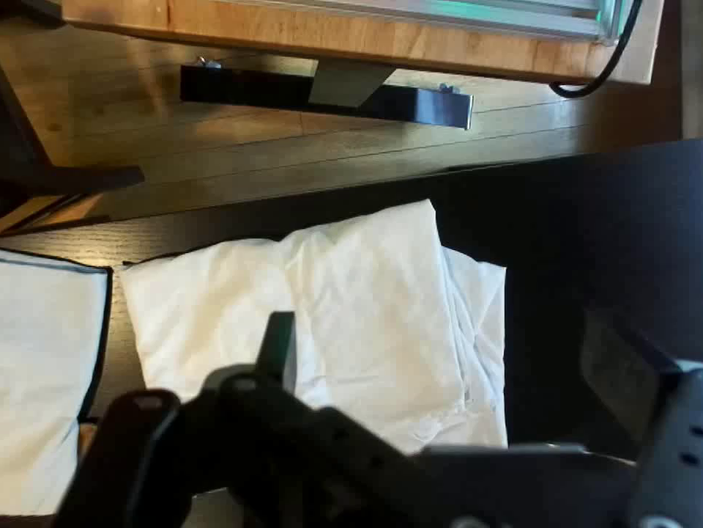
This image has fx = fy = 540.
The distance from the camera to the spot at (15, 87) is 47.4 inches.
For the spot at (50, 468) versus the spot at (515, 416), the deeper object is the spot at (515, 416).
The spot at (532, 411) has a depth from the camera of 24.5 inches.
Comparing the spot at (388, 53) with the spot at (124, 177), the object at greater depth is the spot at (124, 177).
